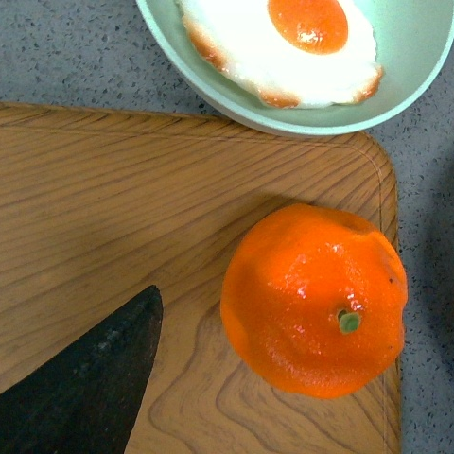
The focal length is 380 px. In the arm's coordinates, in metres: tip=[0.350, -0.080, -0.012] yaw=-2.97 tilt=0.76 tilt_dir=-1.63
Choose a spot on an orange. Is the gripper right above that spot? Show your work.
Orange: at (312, 298)
Going straight down, the gripper lands at: (298, 302)
Error right in the image ≈ 0.004 m
Error up in the image ≈ 0.002 m
Image right, in the arm's axes = (cos(yaw), sin(yaw)) = (cos(-2.97), sin(-2.97)) = (-0.985, -0.171)
Image up, in the arm's axes = (-sin(yaw), cos(yaw)) = (0.171, -0.985)
Move = error right · image right + error up · image up = 0.004 · (-0.985, -0.171) + 0.002 · (0.171, -0.985) = (-0.004, -0.003) m
New position = tip + move = (0.350, -0.080) + (-0.004, -0.003) = (0.346, -0.083) m
Distance to move = √((-0.004)² + (-0.003)²) = 0.005 m
Lined up (within 0.02 m)? 0.005 < 0.02, so yes
